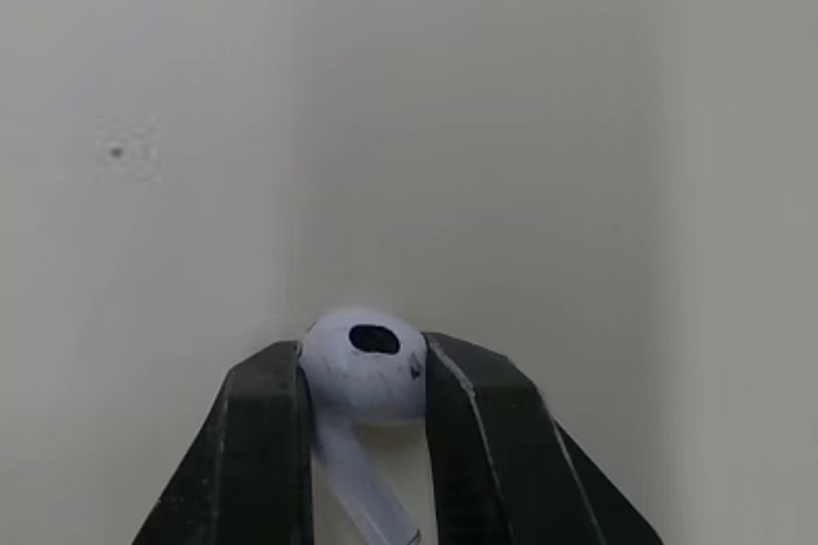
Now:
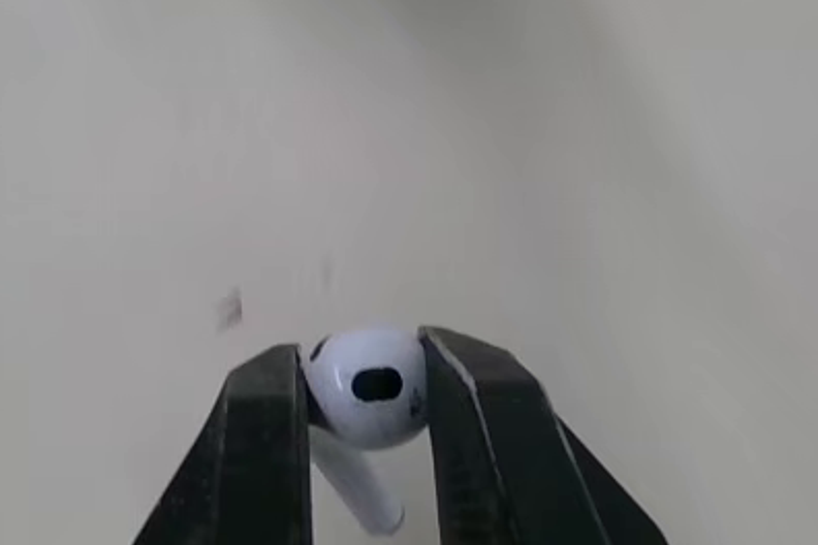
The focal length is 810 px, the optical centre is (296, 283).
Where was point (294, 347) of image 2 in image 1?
moved
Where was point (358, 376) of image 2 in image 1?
moved
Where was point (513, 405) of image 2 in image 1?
on the gripper
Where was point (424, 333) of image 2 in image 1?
moved
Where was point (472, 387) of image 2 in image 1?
on the gripper
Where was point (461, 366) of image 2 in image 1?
on the gripper
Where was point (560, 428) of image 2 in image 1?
on the gripper
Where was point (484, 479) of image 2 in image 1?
on the gripper
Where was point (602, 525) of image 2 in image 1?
on the gripper
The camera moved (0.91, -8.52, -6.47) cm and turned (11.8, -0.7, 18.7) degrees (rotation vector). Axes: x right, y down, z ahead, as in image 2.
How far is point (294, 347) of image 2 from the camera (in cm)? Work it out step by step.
In image 1: it moved, so can't triangulate
Depth ≈ 9.3 cm
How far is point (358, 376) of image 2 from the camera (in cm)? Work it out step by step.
In image 1: it moved, so can't triangulate
Depth ≈ 9.5 cm
